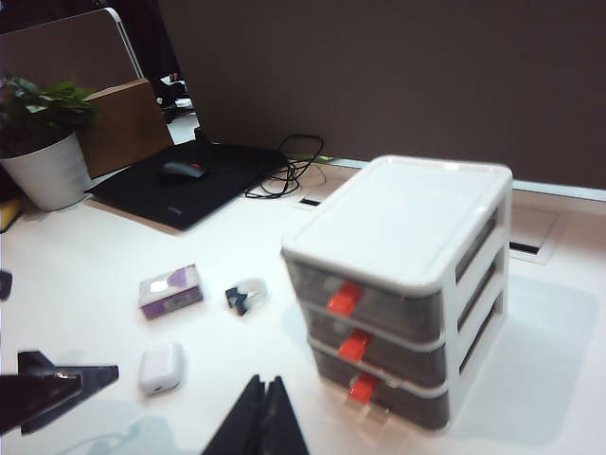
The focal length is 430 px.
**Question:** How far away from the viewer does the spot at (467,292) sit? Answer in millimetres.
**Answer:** Roughly 321 mm.

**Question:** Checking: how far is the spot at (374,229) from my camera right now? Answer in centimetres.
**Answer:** Roughly 32.2 cm.

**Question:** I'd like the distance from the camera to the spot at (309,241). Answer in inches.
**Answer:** Roughly 12.9 in.

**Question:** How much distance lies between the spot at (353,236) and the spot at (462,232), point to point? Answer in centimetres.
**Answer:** Roughly 7.6 cm.

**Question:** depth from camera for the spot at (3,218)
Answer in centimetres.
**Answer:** Roughly 87.7 cm.

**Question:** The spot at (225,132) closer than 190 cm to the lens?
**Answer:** Yes.

